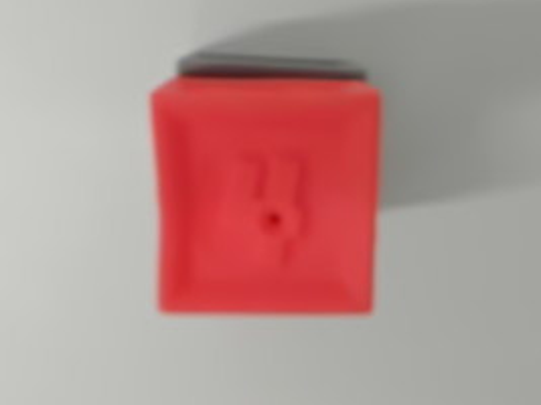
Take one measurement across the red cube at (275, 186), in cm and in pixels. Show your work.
Real size ~ 5.3 cm
Edges: (157, 184), (378, 188)
Size in the image = sqrt((378 - 157)**2 + (188 - 184)**2) = 221 px
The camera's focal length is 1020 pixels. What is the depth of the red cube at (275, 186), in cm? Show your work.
Distance = focal length * real size / size in the image = 1020 * 5.3 / 221 = 24.5 cm
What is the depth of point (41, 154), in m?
0.35
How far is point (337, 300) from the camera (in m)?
0.25
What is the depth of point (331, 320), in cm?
36.5
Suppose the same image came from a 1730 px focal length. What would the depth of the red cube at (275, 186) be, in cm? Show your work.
Distance = focal length * real size / size in the image = 1730 * 5.3 / 221 = 41.5 cm
